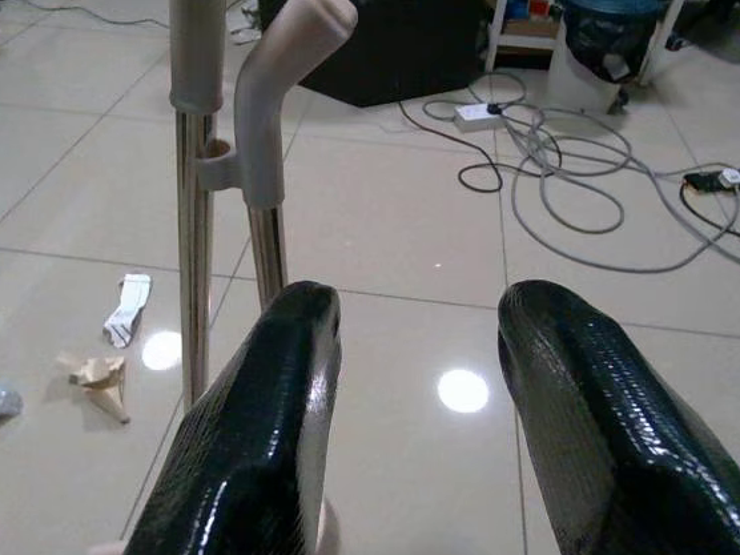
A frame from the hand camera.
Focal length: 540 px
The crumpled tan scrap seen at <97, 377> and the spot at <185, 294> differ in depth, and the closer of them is the spot at <185, 294>.
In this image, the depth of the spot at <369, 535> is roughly 76.3 cm.
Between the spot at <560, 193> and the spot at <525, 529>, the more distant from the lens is the spot at <560, 193>.
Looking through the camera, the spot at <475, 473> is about 82.7 cm away.
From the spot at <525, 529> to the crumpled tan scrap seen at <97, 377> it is 70.1 cm.
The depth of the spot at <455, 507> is 79.4 cm.
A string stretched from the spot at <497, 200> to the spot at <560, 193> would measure 16.8 cm.
